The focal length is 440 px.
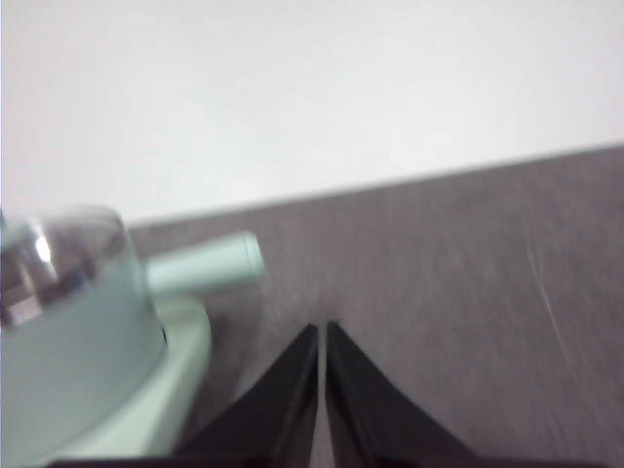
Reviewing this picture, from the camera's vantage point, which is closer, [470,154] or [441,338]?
[441,338]

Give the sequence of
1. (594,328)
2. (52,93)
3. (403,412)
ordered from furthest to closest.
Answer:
(52,93), (594,328), (403,412)

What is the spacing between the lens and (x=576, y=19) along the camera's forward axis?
629 mm

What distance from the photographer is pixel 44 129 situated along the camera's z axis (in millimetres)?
734

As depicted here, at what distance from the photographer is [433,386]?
1.032ft

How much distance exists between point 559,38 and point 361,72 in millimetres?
288

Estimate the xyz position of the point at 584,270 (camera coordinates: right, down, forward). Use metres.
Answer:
(0.246, 0.035, 0.410)

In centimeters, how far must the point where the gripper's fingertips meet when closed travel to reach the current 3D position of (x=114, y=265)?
19.1

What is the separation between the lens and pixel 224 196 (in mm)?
769

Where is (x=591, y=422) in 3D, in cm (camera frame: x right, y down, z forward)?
(16.4, 11.5, 26.6)

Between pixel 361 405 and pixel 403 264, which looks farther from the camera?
pixel 403 264

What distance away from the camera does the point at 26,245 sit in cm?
27.7

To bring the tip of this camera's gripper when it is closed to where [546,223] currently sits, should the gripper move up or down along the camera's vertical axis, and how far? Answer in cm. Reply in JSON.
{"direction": "up", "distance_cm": 4.0}

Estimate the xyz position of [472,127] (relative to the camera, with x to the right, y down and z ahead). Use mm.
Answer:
(241, -167, 698)

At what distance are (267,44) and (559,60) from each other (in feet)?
1.422

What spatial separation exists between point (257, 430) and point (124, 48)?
73.8cm

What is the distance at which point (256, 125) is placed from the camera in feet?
2.347

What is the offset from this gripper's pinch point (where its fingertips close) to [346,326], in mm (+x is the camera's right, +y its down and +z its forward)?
(23, 56, 276)

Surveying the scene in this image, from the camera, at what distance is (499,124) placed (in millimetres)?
694

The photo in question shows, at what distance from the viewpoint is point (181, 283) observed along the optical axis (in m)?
0.292

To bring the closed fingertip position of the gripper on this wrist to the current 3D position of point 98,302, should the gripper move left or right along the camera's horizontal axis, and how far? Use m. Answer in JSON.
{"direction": "left", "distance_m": 0.128}

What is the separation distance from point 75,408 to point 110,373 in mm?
24

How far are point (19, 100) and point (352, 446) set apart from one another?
33.14 inches

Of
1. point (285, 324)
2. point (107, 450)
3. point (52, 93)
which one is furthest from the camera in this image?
point (52, 93)

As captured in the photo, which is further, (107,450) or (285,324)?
(285,324)

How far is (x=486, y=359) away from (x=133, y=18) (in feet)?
2.176

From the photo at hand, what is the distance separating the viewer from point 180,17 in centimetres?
65.3
